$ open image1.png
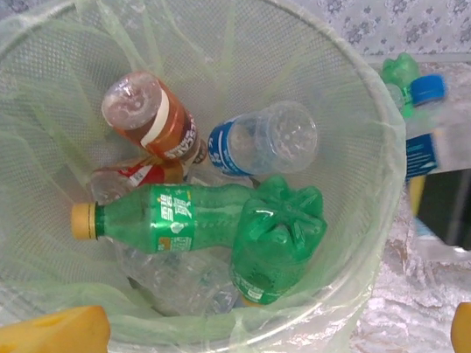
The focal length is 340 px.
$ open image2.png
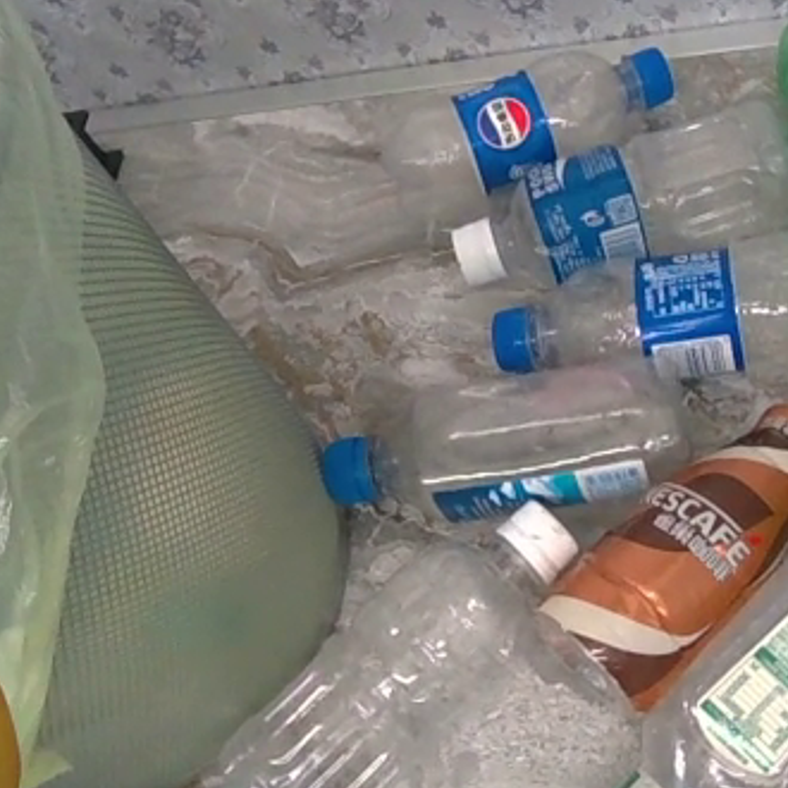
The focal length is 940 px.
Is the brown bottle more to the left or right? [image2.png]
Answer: Right.
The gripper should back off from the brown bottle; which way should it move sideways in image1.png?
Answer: Right.
